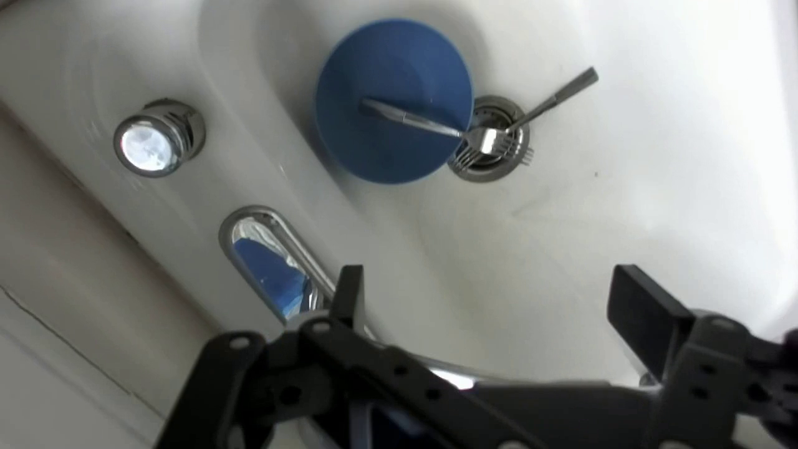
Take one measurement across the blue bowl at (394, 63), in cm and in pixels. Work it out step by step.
True span: about 17.4 cm
Edges: (356, 174), (431, 28)
Apparent span = sqrt((431 - 356)^2 + (174 - 28)^2) = 164 px
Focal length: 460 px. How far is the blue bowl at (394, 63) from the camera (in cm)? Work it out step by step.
Distance = focal length * true span / apparent span = 460 * 17.4 / 164 = 48.8 cm
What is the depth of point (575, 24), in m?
0.526
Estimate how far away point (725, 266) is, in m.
0.546
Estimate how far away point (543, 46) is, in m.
0.541
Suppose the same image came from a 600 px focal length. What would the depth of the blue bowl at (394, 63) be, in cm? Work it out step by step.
Distance = focal length * true span / apparent span = 600 * 17.4 / 164 = 63.7 cm
